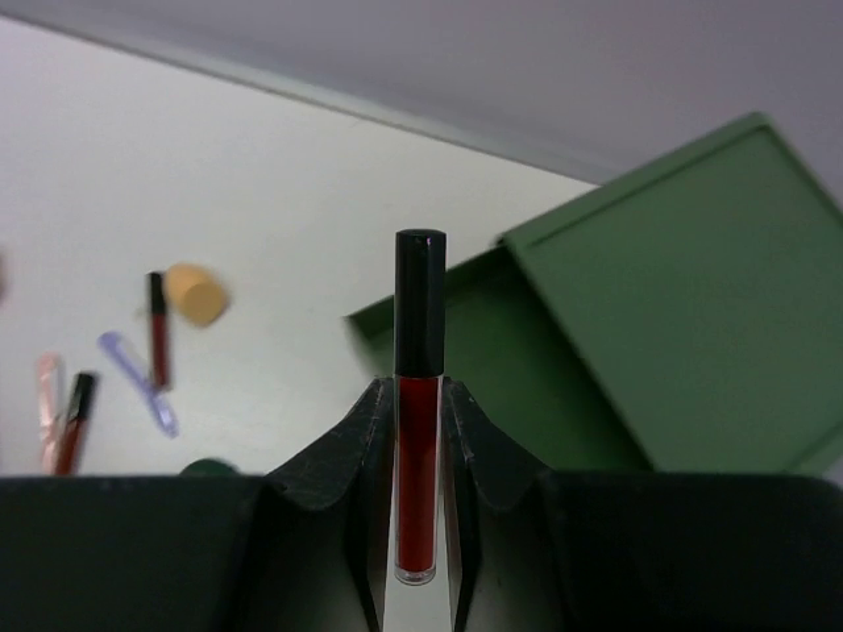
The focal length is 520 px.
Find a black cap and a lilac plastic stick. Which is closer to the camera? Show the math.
Black cap: at (419, 249), depth ≈ 12.9 cm
Lilac plastic stick: at (112, 342), depth ≈ 43.3 cm
Depths: 12.9 < 43.3
Answer: black cap
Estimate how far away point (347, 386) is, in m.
0.452
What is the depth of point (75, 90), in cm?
50.0
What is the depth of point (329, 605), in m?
0.062
